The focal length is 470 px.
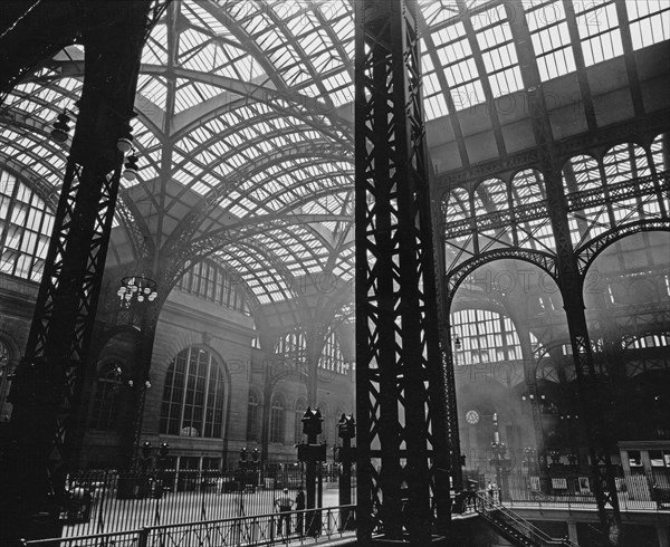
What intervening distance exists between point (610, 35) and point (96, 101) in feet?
63.5

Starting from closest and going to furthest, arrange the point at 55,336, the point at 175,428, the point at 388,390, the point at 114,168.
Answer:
1. the point at 388,390
2. the point at 55,336
3. the point at 114,168
4. the point at 175,428

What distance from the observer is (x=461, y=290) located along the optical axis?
41.8 meters

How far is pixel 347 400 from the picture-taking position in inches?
2169

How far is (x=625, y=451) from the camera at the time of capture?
2427cm

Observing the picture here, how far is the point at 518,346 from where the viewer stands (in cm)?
4716

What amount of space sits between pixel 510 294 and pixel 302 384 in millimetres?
22701

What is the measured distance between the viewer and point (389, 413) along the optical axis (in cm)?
505

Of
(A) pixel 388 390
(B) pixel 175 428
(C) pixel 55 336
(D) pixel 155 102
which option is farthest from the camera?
(B) pixel 175 428

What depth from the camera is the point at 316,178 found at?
2998 cm

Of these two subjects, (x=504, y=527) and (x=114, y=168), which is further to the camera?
(x=504, y=527)

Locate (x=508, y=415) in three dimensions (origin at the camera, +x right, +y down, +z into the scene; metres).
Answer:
(16.91, 13.86, 45.41)

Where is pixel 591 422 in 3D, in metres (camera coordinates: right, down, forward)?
(9.05, 5.26, 16.47)

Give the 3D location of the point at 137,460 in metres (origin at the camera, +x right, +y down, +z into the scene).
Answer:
(-11.55, 10.96, 27.33)

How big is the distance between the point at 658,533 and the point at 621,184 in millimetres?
12868

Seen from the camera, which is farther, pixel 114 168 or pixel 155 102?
pixel 155 102

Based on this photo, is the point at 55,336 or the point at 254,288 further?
the point at 254,288

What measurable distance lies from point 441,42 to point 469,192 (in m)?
6.63

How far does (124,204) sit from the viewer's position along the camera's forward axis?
95.6 ft

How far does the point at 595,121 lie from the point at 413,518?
1967 centimetres

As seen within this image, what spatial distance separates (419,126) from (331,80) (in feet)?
58.5

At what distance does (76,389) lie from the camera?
8.02 meters

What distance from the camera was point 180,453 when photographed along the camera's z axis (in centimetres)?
3366
